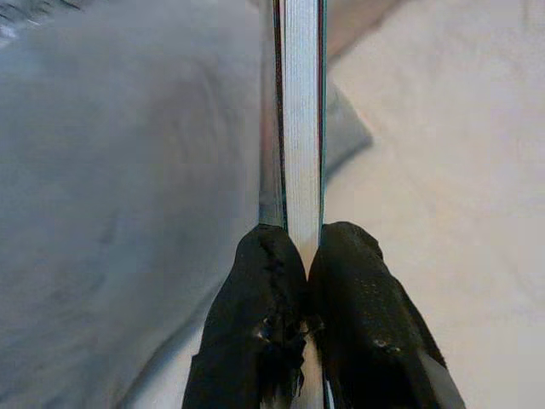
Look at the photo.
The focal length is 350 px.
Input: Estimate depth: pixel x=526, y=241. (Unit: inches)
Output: The camera is 11.6 inches from pixel x=526, y=241.
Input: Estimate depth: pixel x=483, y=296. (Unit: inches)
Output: The camera is 10.4 inches from pixel x=483, y=296.
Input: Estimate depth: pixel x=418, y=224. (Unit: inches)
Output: The camera is 12.6 inches from pixel x=418, y=224.
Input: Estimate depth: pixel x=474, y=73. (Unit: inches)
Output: The camera is 20.2 inches from pixel x=474, y=73.
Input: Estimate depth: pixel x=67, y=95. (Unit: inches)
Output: The camera is 8.0 inches from pixel x=67, y=95.
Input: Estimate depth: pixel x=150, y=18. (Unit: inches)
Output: The camera is 10.1 inches from pixel x=150, y=18.
